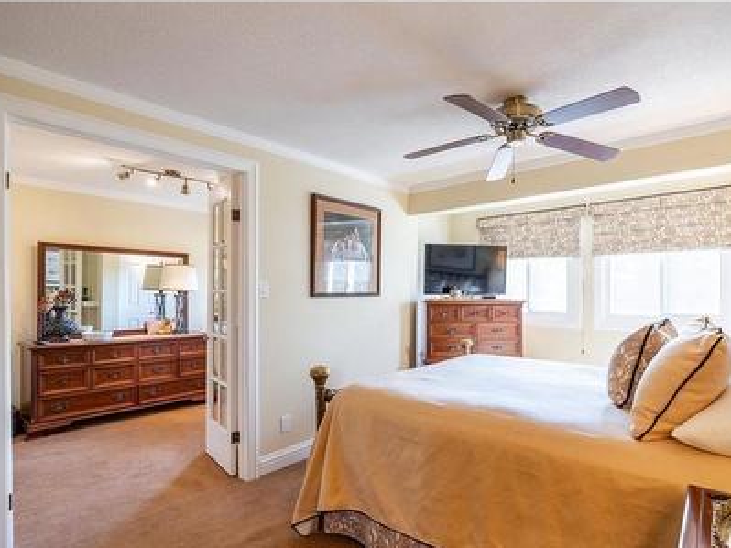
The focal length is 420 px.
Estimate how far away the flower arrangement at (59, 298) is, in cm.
394.7
